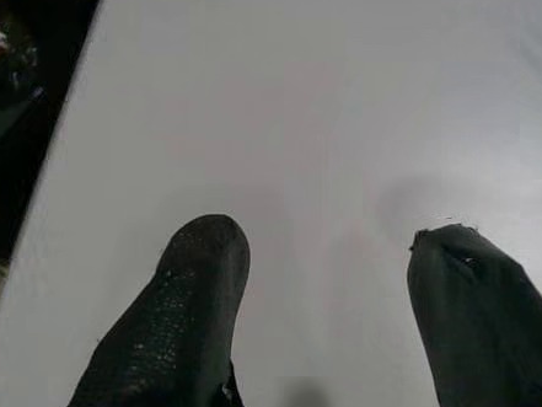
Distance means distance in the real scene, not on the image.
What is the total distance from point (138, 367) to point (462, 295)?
0.164ft

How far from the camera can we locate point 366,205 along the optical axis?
15.9 centimetres

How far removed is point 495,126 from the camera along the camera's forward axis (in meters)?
0.153

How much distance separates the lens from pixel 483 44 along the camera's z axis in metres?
0.168

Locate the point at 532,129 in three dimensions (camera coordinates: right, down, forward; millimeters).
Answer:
(78, -22, 146)

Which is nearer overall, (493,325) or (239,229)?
(493,325)

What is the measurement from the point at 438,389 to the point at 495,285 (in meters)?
0.024

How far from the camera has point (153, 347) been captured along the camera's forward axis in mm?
66

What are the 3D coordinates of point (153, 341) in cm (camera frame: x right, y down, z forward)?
(-1.5, 1.8, 6.7)

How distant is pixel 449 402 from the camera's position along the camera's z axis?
0.266 feet

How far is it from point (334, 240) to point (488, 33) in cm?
9.0

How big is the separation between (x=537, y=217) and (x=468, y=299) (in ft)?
0.238

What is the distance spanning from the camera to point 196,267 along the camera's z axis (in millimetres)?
77

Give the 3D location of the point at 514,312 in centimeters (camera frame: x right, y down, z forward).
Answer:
(3.4, 1.5, 6.9)

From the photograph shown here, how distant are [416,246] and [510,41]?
0.108 m

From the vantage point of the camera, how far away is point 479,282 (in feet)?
0.249

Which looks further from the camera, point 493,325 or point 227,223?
point 227,223

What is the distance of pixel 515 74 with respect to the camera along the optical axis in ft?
0.513

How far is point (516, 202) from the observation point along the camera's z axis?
0.140 meters

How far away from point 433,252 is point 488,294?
0.056ft
